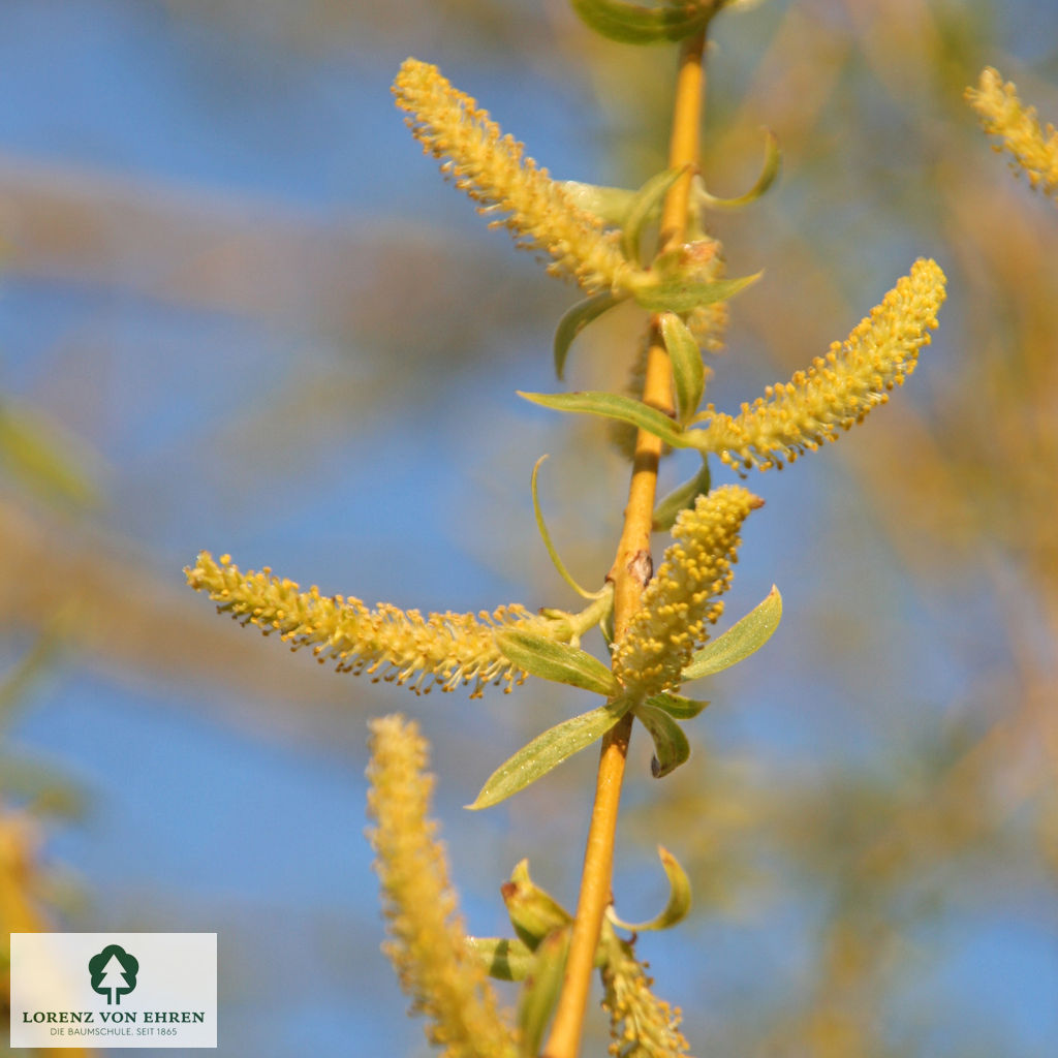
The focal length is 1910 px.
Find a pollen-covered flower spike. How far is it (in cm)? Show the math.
Location: (375, 630)
Endpoints: (187, 580), (568, 641)
Size in pixels = √((568 - 187)² + (641 - 580)²) = 386 px
Real size ≈ 4.0 cm
Depth = focal length · real size / size in pixels = 1910 · 4.0 / 386 = 19.8 cm
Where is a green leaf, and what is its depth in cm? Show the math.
Location: (614, 411)
Endpoints: (519, 393), (681, 429)
Size in pixels = √((681 - 519)² + (429 - 393)²) = 166 px
Real size ≈ 1.7 cm
Depth = focal length · real size / size in pixels = 1910 · 1.7 / 166 = 19.6 cm
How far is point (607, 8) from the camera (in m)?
0.222
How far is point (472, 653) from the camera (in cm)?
19.6
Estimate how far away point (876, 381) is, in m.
0.189
